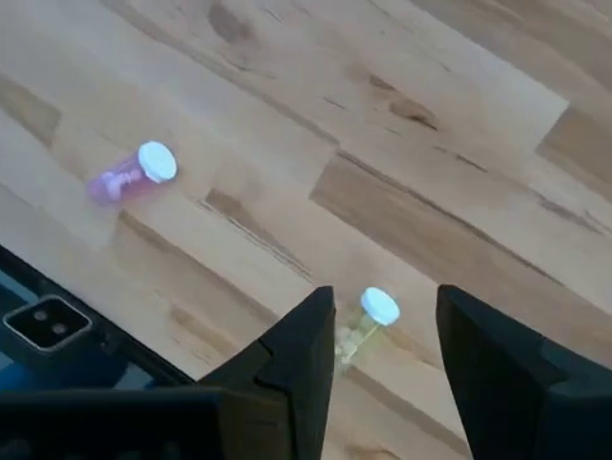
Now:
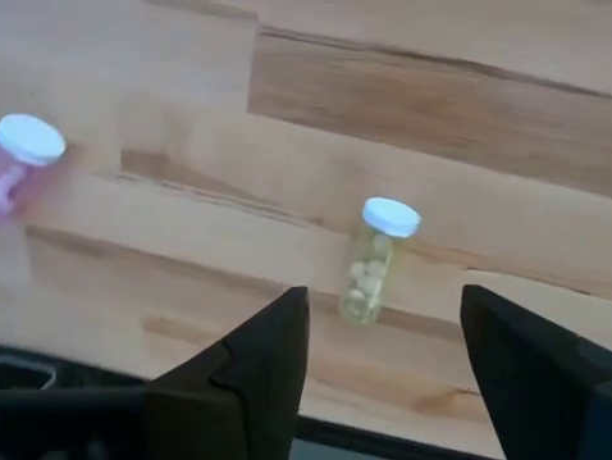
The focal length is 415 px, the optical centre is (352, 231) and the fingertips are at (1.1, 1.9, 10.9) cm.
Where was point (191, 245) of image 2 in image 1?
[230, 268]
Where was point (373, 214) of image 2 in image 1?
[367, 299]
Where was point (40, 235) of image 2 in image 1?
[127, 220]
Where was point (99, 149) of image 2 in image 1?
[195, 181]
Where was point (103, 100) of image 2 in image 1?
[214, 153]
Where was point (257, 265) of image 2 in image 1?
[271, 300]
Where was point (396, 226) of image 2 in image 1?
[380, 314]
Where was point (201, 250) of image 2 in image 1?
[236, 274]
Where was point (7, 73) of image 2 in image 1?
[161, 113]
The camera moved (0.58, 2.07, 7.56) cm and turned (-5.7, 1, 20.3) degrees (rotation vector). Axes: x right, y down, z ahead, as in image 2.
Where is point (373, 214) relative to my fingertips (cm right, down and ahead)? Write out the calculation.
Match in image 1: (367, 299)
Lens distortion: small
Without the rotation = (367, 299) rotated by (5.7, -1, -20.3) degrees = (375, 250)
Parallax in y = 250 - 214 = 36 px
Pixels from centre = 250 - 231 = 19 px
Depth = (focal length * move down - pixels from centre * move ahead) / parallax = (415 * 2.07 - 19 * 7.56) / 36 = (859.05 - 143.64) / 36 = 715.41 / 36 = 19.9 cm
Right of the camera = (x - centre x) * depth / focal length = (373 - 352) * 19.9 / 415 = 1.0 cm
Down from the camera = (y - centre y) * depth / focal length = (214 - 231) * 19.9 / 415 = -0.8 cm
Offset = (right, down, depth) - fingertips = (1.0, -0.8, 19.9) - (1.1, 1.9, 10.9) = (-0.1, -2.7, 9.0) cm
Between the fingers? no
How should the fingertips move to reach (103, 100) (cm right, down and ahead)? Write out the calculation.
Match in image 1: (214, 153)
Lens distortion: small
Without the rotation = (214, 153) rotated by (5.7, -1, -20.3) degrees = (177, 165)
Parallax in x = 177 - 103 = 74 px
Pixels from centre = 177 - 352 = -175 px
Depth = (focal length * move right - pixels from centre * move ahead) / parallax = (415 * 0.58 - (-175) * 7.56) / 74 = (240.7 - (-1323)) / 74 = 1563.7 / 74 = 21.1 cm
Right of the camera = (x - centre x) * depth / focal length = (103 - 352) * 21.1 / 415 = -12.7 cm
Down from the camera = (y - centre y) * depth / focal length = (100 - 231) * 21.1 / 415 = -6.7 cm
Offset = (right, down, depth) - fingertips = (-12.7, -6.7, 21.1) - (1.1, 1.9, 10.9) = (-13.8, -8.6, 10.2) cm
Between the fingers? no
